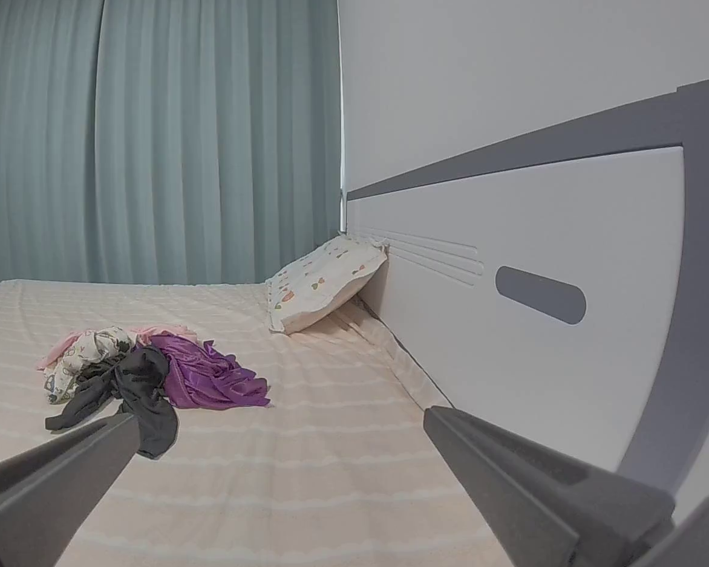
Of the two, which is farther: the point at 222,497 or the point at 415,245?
the point at 415,245

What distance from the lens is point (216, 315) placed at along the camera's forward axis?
1.017 meters

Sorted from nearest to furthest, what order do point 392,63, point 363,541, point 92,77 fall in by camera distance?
1. point 363,541
2. point 392,63
3. point 92,77

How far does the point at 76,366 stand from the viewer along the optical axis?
0.468 metres

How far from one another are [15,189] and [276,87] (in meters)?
2.006

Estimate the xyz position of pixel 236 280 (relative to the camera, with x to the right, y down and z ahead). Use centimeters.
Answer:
(-71.1, -1.1, 180.5)

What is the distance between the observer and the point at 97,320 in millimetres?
834

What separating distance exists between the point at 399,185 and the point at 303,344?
1.639 ft

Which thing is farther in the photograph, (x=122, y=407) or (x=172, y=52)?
(x=172, y=52)

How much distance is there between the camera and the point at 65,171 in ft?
4.535

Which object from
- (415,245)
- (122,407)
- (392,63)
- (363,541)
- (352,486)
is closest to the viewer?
(363,541)

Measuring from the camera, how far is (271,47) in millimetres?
1539

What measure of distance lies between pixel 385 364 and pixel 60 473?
0.755 meters

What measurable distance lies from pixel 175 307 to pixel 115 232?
1.030 m

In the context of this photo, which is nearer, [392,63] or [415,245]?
[415,245]

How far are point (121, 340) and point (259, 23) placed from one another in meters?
1.968

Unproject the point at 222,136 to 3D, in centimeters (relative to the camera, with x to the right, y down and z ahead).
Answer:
(-74.3, -86.9, 159.8)

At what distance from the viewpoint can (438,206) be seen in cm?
62.7

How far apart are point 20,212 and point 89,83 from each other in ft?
3.488

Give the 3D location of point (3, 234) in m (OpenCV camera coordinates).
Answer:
(-2.494, -0.323, 1.333)

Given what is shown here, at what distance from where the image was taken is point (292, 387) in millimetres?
627

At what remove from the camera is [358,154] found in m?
1.328

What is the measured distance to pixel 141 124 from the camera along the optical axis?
145.4 centimetres
